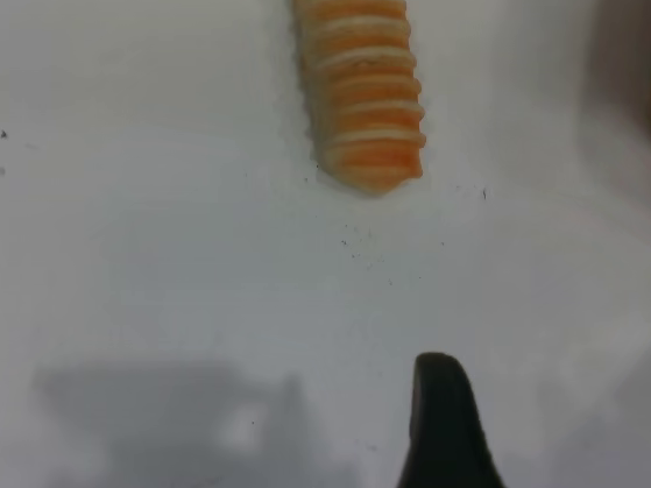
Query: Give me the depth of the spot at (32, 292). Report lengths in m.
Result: 0.370 m
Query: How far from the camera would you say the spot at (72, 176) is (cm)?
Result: 38.6 cm
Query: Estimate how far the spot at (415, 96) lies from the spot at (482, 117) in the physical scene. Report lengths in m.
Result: 0.065 m
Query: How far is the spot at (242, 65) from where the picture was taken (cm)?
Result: 41.7 cm
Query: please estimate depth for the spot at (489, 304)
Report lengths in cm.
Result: 41.9 cm
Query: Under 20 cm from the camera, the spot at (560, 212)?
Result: no
